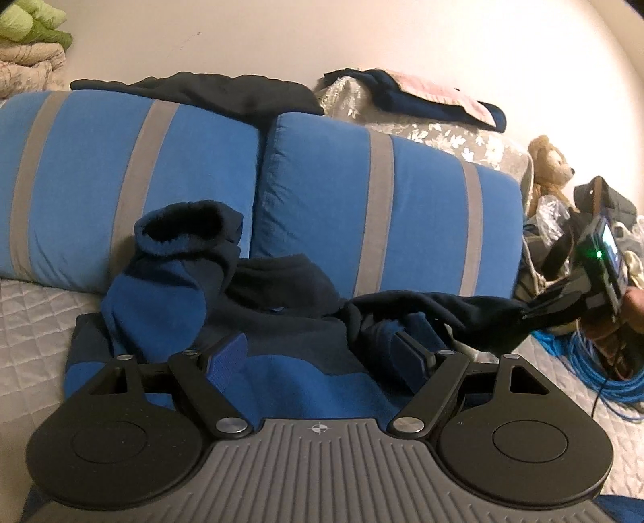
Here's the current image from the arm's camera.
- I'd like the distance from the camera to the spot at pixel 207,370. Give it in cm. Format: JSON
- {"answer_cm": 9.2}
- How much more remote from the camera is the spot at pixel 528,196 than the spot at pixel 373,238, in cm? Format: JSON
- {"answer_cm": 21.2}
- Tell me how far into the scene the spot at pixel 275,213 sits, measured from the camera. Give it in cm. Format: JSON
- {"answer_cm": 43.0}
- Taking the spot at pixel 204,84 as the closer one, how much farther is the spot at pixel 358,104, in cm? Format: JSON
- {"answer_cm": 11.9}
